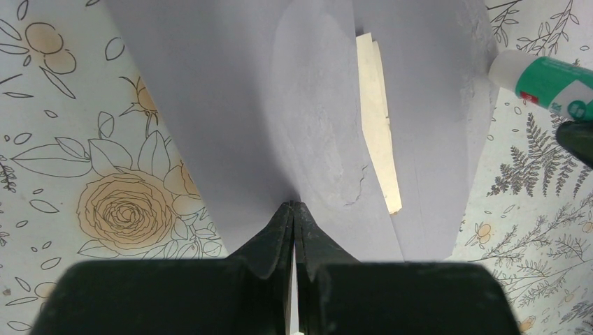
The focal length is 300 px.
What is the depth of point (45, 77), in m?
0.11
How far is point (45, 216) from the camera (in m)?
0.12
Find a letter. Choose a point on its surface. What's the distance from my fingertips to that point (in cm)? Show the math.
Where the fingertips would meet: at (293, 208), depth ≈ 14.9 cm
Letter: at (378, 125), depth ≈ 15.0 cm
Ahead = object depth - fingertip depth = 15.0 - 14.9 = 0.1 cm
Right of the fingertips ≈ 4.2 cm
Down from the fingertips ≈ -4.1 cm
Straight-line distance = √(ahead² + right² + down²) = √(0.1² + 4.2² + (-4.1)²) = 5.9 cm
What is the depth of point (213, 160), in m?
0.13
